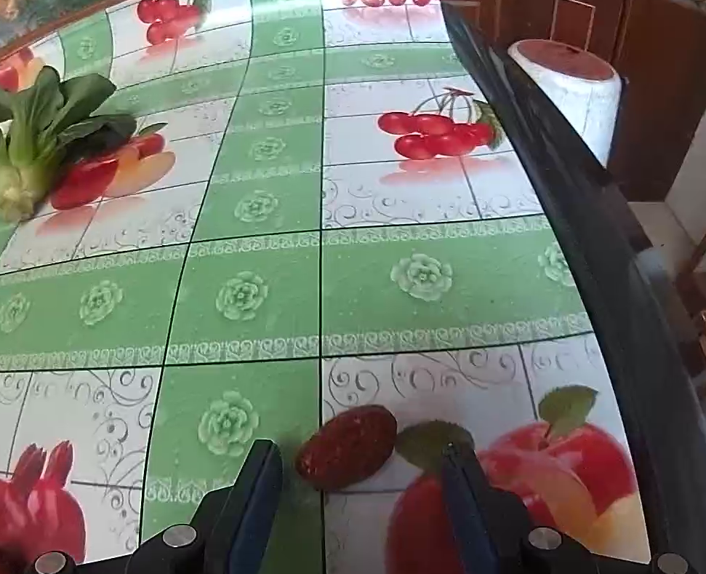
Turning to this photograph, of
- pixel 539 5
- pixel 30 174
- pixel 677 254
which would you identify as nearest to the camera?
pixel 30 174

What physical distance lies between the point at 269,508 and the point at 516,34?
4.027 feet

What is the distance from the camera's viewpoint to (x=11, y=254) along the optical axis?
0.663 feet

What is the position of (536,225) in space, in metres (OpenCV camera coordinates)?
(0.077, -0.027, 0.176)

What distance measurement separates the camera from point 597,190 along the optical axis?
7.41 inches

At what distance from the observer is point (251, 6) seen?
12.51 inches

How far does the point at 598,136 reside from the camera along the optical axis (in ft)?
2.821

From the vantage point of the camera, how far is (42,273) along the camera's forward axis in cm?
18.8

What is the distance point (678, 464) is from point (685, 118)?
1.384 m

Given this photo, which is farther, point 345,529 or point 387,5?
point 387,5

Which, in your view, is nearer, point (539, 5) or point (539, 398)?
point (539, 398)

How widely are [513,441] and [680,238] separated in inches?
56.94

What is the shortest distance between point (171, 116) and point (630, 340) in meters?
0.292

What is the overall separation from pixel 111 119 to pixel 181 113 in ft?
0.163

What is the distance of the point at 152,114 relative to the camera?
279mm

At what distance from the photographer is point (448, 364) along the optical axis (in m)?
0.143

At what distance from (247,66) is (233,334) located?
0.242 meters

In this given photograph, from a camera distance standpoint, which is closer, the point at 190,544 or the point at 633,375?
the point at 190,544

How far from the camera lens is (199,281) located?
0.570 feet

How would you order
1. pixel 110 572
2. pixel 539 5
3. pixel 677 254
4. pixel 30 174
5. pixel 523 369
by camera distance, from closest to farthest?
pixel 110 572 < pixel 523 369 < pixel 30 174 < pixel 539 5 < pixel 677 254

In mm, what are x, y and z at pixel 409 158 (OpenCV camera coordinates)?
(28, -64, 214)

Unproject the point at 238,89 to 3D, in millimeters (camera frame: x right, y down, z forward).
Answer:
(-79, -139, 284)

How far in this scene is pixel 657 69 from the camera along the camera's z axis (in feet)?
2.913
